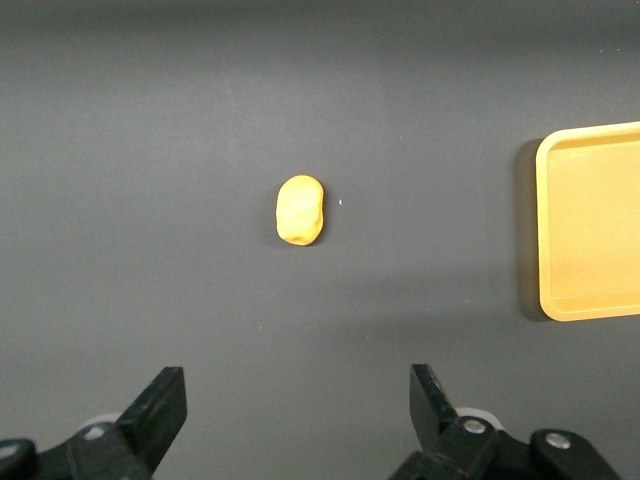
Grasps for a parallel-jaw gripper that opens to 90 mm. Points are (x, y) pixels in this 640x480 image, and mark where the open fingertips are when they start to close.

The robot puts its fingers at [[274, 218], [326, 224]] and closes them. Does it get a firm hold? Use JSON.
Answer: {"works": true}

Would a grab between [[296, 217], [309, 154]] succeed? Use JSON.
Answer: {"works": false, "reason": "finger_hits_object"}

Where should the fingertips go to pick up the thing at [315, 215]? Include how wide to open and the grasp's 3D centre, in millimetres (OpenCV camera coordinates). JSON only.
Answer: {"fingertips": [[271, 210], [330, 210]], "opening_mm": 81, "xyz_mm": [-31, -47, 538]}

